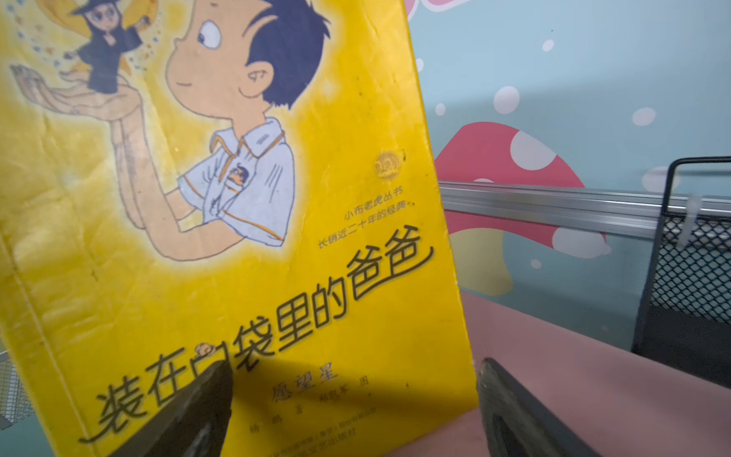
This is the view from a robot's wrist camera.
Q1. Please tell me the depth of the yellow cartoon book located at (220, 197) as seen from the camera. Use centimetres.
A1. The camera is 8.6 cm from the yellow cartoon book located at (220, 197).

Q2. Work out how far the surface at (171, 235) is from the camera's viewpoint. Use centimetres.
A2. Close to 8.4 cm.

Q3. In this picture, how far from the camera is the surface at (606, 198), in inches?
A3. The camera is 10.9 in from the surface at (606, 198).

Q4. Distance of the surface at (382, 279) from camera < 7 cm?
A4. no

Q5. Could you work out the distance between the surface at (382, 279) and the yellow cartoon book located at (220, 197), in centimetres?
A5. It's about 6.1 cm.

